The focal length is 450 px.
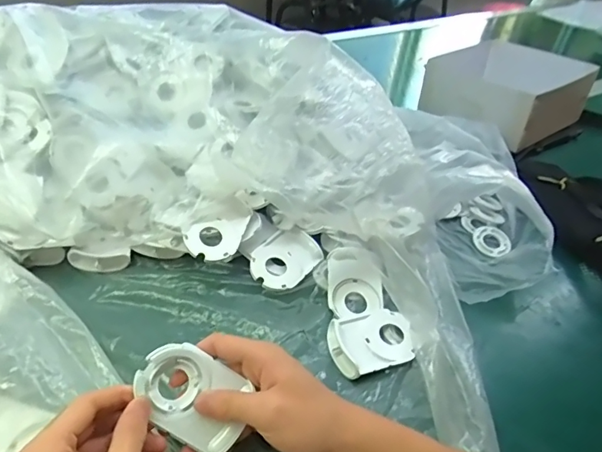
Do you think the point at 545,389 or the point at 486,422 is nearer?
the point at 486,422

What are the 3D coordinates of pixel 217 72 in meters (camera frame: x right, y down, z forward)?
(-0.107, -0.197, 0.571)

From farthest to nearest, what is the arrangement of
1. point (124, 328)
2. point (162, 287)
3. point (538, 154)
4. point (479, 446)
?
point (538, 154) → point (162, 287) → point (124, 328) → point (479, 446)

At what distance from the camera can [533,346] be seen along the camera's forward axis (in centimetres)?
46.2

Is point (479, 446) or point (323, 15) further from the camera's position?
point (323, 15)

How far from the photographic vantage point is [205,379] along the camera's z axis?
32.7cm

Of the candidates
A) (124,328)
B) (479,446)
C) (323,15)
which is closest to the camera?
(479,446)

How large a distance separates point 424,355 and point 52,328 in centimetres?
30.8

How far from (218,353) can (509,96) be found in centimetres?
59.5

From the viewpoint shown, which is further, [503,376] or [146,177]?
[146,177]

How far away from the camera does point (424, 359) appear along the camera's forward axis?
1.276 ft

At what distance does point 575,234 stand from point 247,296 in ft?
1.256

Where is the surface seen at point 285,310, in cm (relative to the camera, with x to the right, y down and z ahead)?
(-1.5, 8.5, 45.6)

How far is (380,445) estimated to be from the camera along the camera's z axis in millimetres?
302

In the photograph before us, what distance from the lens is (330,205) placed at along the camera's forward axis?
39.4cm

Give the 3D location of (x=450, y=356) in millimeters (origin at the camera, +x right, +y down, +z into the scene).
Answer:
(132, 116, 405)

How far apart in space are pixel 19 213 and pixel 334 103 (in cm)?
30.8

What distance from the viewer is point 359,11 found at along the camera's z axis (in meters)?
1.896

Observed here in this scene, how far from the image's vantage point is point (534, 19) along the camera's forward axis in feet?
5.344

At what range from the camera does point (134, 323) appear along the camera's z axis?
42.1 centimetres

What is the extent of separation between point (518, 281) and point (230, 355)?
32.0cm

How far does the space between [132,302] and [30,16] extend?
411 mm

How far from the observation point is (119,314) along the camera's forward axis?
16.80 inches
